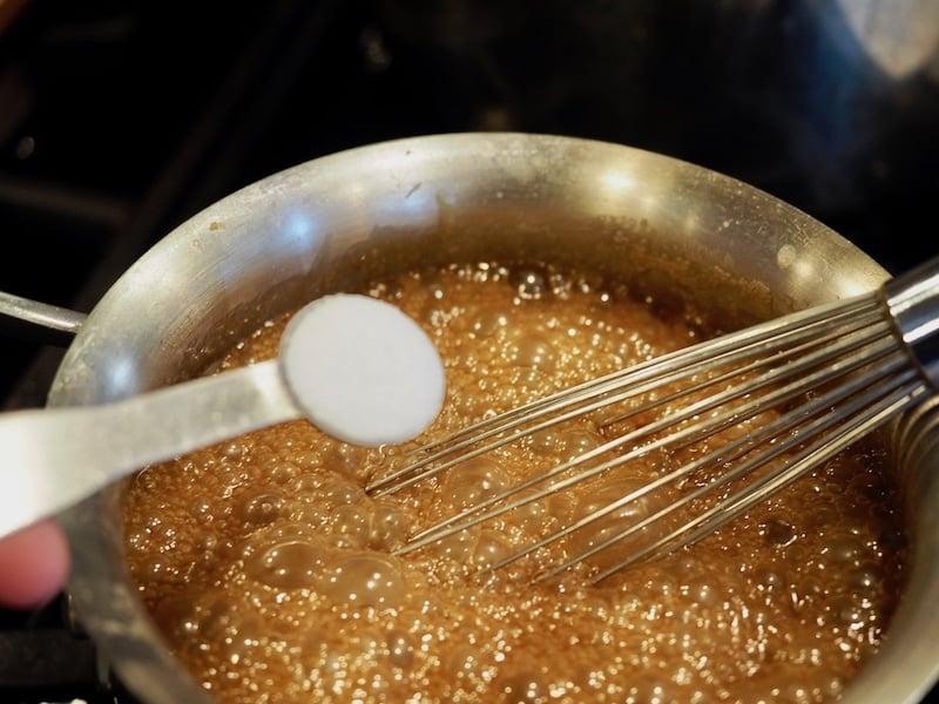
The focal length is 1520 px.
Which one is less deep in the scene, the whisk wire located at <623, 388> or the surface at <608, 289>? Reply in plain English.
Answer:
Comparing the whisk wire located at <623, 388> with the surface at <608, 289>, the nearer to the camera is the whisk wire located at <623, 388>.
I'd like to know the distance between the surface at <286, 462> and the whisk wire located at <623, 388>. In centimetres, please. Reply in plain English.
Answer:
The whisk wire located at <623, 388> lies at a distance from the surface at <286, 462> of about 7.8cm.
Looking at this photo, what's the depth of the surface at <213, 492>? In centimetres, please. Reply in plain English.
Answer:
From where the picture was taken, the surface at <213, 492> is about 33.7cm away.
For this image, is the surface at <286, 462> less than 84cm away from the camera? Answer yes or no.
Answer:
yes
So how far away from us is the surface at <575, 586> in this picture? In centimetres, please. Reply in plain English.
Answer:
The surface at <575, 586> is at a depth of 32.0cm.
